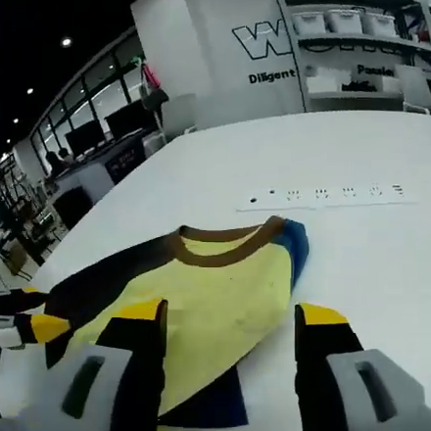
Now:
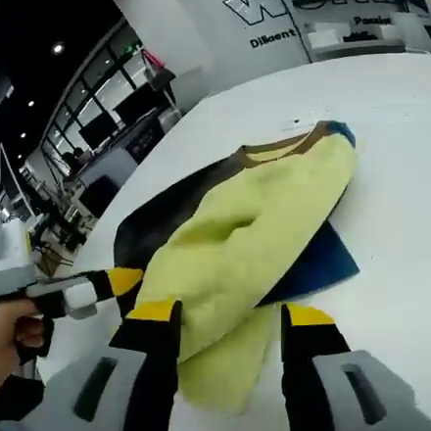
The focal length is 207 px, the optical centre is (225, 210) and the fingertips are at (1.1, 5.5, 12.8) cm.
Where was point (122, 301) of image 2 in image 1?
[50, 347]
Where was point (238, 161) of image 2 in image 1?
[172, 246]
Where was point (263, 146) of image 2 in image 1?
[205, 233]
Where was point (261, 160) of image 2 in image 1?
[195, 253]
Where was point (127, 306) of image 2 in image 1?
[56, 353]
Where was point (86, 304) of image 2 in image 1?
[13, 345]
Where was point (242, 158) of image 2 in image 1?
[176, 244]
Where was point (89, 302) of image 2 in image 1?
[15, 344]
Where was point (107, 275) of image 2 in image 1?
[31, 326]
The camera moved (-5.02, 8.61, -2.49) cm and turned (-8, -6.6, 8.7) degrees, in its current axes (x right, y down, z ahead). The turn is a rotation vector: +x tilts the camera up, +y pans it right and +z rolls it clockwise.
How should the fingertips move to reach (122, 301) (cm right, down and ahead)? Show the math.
Same point in image 1: (50, 347)
Lens distortion: too large to triangulate
Estimated depth ≈ 19.2 cm
Right of the camera ≈ -11.3 cm
Down from the camera ≈ 10.0 cm
Offset = (right, down, depth) - fingertips = (-11.3, 10.0, 19.2) - (1.1, 5.5, 12.8) = (-12.4, 4.5, 6.4) cm
Would the fingertips close on that exact spot? no
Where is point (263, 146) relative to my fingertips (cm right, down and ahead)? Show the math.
Same point in image 1: (205, 233)
Lens distortion: small
With the camera's turn undone = (205, 233) rotated by (8, 6.6, -8.7) degrees = (230, 205)
Parallax in y = 205 - 146 = 59 px
Pixels from centre = 205 - 210 = -5 px
Depth = (focal length × move down - pixels from centre × move ahead) / parallax = (207 × 8.61 - (-5) × (-2.49)) / 59 = (1782.27 - 12.45) / 59 = 1769.82 / 59 = 30.0 cm
Right of the camera ≈ 5.8 cm
Down from the camera ≈ -9.7 cm
Offset = (right, down, depth) - fingertips = (5.8, -9.7, 30.0) - (1.1, 5.5, 12.8) = (4.7, -15.2, 17.2) cm
Would the fingertips close on that exact spot? no
